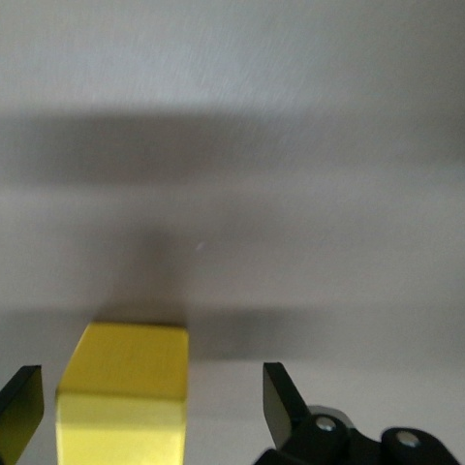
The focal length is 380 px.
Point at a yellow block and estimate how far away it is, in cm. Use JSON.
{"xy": [122, 387], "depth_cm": 14.4}
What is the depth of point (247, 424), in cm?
20.2
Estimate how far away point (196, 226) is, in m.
0.174
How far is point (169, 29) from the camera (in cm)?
15.2
